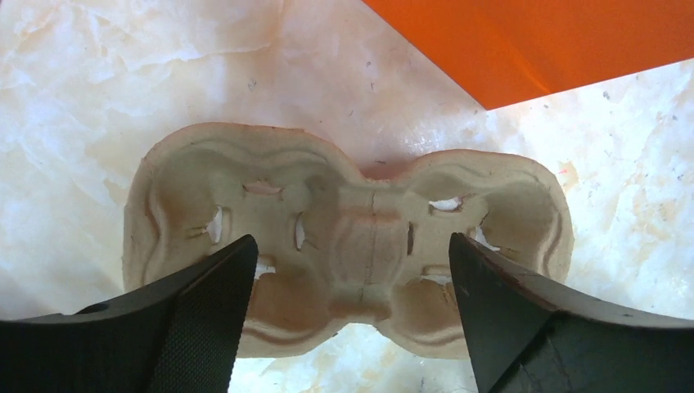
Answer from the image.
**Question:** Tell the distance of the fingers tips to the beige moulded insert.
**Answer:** 17 mm

